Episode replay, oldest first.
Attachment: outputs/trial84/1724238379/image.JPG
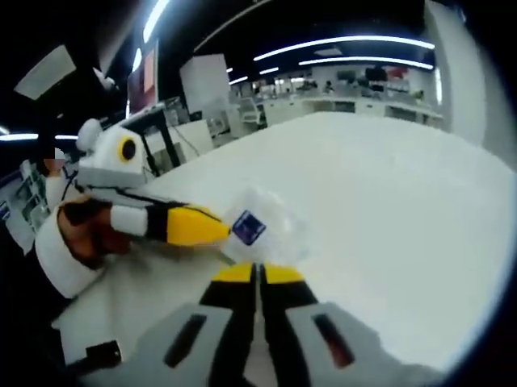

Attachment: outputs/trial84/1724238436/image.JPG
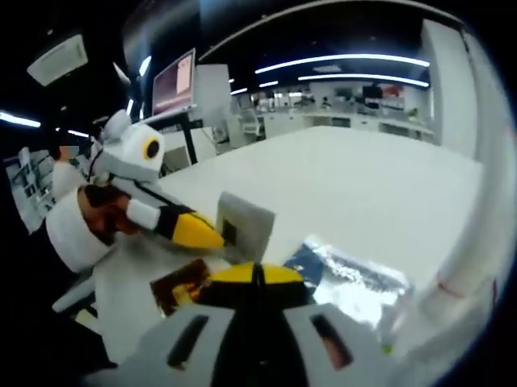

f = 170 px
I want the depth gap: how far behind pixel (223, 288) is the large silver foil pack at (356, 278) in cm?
Around 3.5 centimetres.
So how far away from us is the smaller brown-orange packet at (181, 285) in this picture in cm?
Around 12.9 centimetres.
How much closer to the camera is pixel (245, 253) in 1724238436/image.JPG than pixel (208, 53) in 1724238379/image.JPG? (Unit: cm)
319.7 centimetres.
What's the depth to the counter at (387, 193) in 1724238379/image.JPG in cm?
Around 16.8 centimetres.
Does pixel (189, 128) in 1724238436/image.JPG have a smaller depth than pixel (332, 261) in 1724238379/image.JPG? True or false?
False.
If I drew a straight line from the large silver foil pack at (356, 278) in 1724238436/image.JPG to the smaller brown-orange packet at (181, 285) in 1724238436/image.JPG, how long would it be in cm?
Around 15.7 centimetres.
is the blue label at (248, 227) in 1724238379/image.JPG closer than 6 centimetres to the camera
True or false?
False.
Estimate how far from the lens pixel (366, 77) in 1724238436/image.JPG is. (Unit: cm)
Around 324.8 centimetres.
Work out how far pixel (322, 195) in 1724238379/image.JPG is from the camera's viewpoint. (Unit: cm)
Around 19.8 centimetres.
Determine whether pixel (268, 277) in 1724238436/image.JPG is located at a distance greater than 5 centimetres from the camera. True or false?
True.
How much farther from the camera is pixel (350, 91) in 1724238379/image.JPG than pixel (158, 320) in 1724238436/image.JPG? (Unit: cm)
354.7 centimetres.
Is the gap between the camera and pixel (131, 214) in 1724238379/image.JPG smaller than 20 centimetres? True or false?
True.
